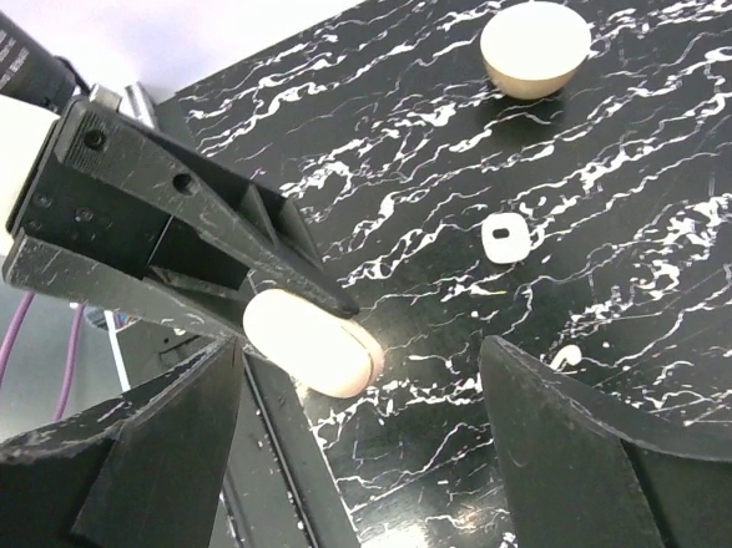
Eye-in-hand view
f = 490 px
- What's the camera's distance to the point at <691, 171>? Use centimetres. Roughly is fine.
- 52 cm
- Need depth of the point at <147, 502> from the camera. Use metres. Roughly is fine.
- 0.08 m
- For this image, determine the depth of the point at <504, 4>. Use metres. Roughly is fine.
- 0.65 m
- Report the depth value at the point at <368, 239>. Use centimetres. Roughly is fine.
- 55 cm
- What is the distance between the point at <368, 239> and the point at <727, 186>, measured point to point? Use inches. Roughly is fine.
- 15 in
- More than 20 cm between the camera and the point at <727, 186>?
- Yes
